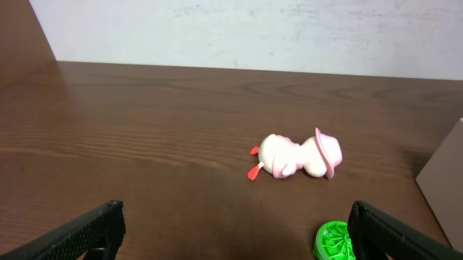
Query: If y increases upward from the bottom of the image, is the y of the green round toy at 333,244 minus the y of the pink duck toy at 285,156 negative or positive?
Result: negative
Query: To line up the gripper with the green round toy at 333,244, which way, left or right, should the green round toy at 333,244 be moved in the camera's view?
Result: left
